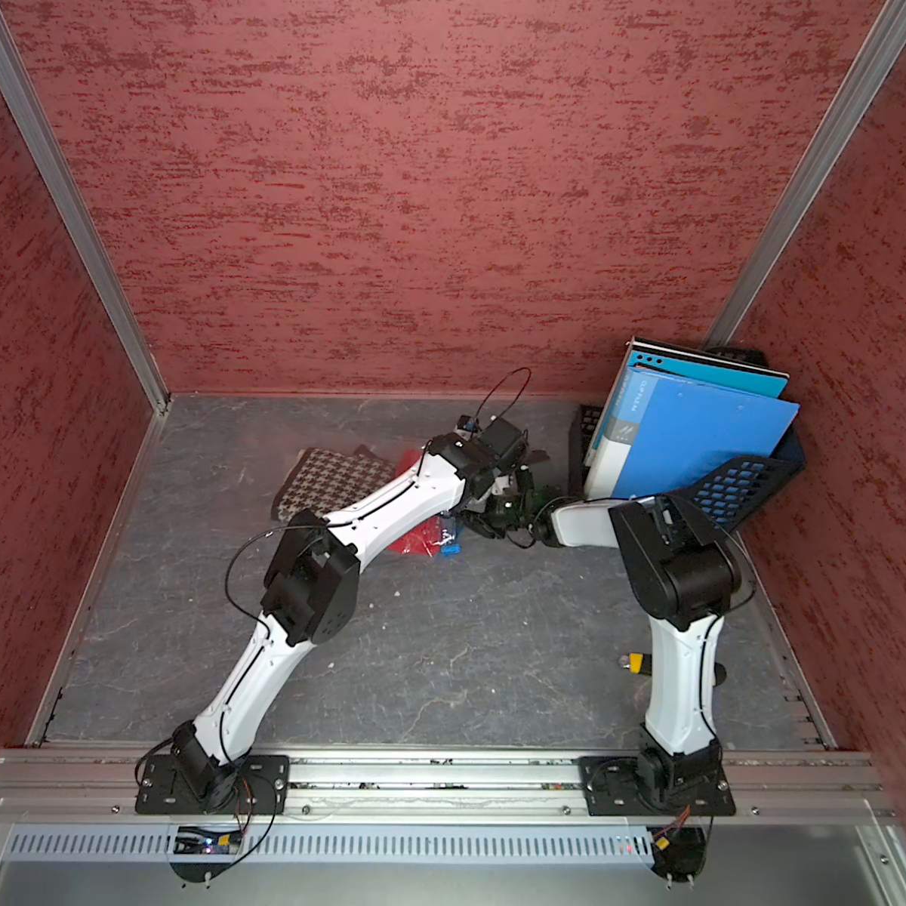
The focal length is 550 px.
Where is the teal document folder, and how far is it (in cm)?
(642, 356), 87.6 cm
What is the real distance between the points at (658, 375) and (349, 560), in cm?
59.9
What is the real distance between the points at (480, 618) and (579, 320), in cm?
61.4
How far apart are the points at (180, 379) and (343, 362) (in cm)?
38.2
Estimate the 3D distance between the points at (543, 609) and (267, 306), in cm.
76.3
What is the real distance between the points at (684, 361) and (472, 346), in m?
0.414
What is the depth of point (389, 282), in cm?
102.9
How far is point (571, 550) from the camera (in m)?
0.997
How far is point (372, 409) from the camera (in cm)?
121.6
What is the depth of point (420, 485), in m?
0.642
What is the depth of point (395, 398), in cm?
124.2
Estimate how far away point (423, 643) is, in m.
0.886
